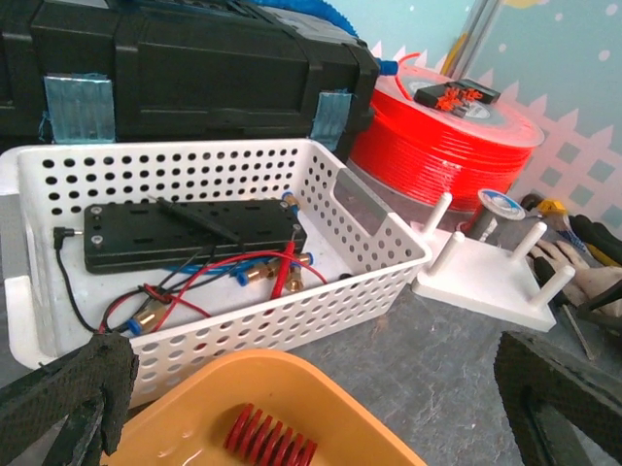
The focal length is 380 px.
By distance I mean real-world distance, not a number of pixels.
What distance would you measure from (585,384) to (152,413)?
20.0cm

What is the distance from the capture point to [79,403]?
0.075 m

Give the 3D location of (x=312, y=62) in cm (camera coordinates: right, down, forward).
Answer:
(-0.5, -18.6, 40.1)

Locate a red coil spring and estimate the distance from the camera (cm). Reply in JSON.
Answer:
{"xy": [271, 443], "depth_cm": 22.5}

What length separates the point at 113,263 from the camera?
1.059ft

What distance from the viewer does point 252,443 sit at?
0.757 ft

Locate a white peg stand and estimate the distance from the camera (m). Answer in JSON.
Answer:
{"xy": [486, 285], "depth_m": 0.439}

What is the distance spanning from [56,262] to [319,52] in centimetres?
33.2

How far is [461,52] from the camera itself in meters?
0.823

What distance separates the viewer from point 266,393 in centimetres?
25.1

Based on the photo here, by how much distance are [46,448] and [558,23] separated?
3.050 ft

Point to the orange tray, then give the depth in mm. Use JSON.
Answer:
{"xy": [321, 389], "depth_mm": 233}

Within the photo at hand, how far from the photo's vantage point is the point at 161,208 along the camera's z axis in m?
0.375

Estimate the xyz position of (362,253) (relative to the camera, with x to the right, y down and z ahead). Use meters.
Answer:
(0.048, 0.018, 0.404)

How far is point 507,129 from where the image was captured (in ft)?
1.974

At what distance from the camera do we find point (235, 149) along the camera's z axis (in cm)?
40.5

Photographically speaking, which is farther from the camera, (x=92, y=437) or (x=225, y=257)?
(x=225, y=257)

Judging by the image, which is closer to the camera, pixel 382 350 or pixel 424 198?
pixel 382 350

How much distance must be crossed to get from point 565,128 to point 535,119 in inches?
2.26

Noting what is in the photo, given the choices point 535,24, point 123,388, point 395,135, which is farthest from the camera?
point 535,24
